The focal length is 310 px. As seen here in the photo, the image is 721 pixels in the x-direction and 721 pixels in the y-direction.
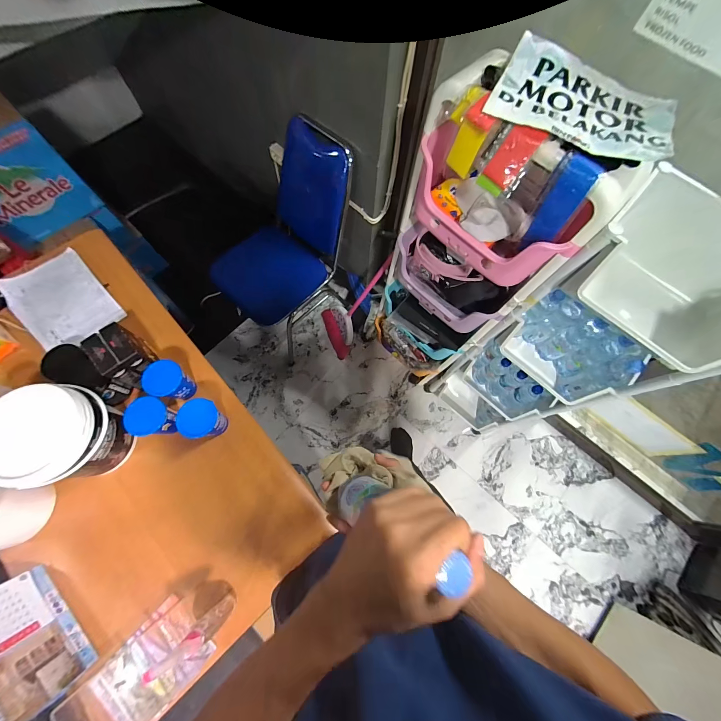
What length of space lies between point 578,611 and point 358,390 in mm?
1521

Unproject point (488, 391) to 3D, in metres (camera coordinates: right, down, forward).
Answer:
(0.549, 0.135, 1.314)

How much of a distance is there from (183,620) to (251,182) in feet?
8.028

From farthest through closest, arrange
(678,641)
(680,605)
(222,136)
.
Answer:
(222,136)
(680,605)
(678,641)

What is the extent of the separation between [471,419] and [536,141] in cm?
135.7

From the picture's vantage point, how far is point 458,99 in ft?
1.824

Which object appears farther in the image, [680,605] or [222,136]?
[222,136]

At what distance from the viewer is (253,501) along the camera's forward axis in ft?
2.478

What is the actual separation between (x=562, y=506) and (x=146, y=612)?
6.016 feet

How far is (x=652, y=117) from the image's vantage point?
53.7cm

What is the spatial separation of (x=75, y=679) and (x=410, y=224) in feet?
4.351

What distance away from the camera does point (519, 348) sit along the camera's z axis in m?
1.041

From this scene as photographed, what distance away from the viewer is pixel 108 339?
0.741 m

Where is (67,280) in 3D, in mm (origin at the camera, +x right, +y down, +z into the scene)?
(-907, -249, 947)

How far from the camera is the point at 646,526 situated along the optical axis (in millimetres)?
1687

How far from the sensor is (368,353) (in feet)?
5.938

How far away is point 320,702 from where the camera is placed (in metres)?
0.298

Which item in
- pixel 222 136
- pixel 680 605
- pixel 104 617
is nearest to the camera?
pixel 104 617

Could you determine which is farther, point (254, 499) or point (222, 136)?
point (222, 136)

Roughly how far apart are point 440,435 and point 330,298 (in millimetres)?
1051

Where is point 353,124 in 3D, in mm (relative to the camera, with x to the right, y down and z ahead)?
(-22, -795, 1030)

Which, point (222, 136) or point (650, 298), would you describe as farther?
point (222, 136)

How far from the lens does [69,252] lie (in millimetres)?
1010
